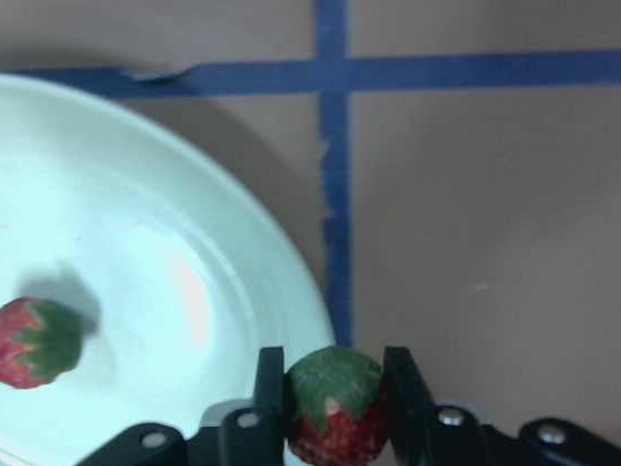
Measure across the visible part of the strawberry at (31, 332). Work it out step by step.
Real span ≈ 3.0 cm
Edges: (31, 297), (31, 387)
Apparent span = 387 − 297 = 90 px
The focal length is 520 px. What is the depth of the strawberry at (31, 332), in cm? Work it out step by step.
Depth = focal length × real span / apparent span = 520 × 3.0 / 90 = 17.3 cm
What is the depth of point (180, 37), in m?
0.154
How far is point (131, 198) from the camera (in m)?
0.166
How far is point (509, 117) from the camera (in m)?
0.158
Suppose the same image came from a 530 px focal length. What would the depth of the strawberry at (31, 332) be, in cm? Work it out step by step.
Depth = focal length × real span / apparent span = 530 × 3.0 / 90 = 17.7 cm
